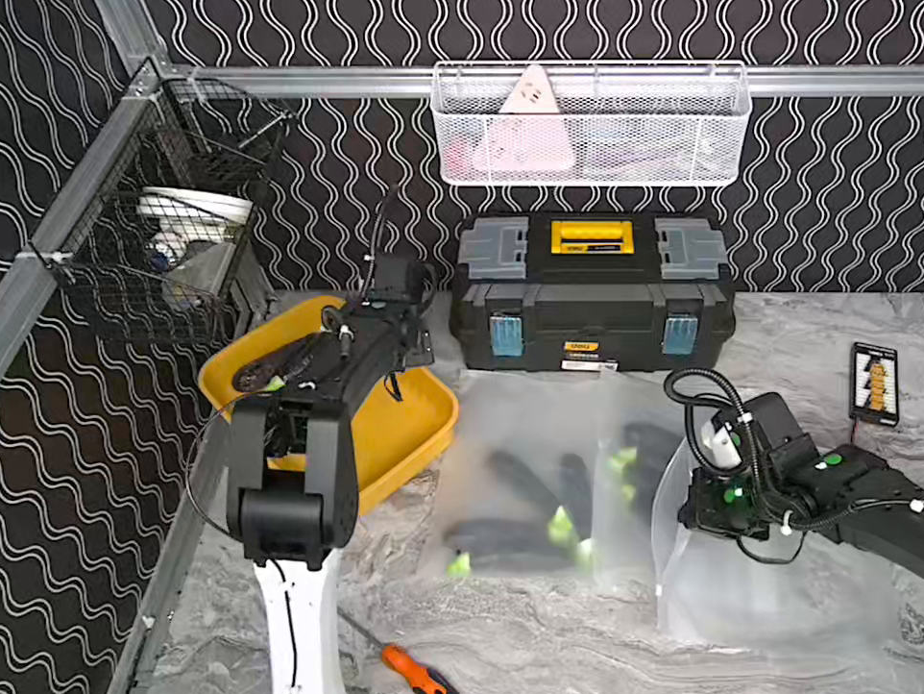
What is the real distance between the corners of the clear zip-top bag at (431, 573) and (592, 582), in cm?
20.3
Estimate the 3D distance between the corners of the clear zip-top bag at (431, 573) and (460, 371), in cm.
32.5
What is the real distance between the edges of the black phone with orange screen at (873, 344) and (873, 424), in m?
0.135
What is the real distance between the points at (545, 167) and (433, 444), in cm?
39.2
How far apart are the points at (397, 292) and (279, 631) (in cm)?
38.8
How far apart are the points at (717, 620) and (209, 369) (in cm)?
79.0
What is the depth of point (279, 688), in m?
0.634
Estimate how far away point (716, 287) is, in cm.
99.7
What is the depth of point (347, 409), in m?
0.598
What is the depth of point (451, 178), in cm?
94.2
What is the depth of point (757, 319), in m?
1.204
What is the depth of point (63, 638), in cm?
78.7
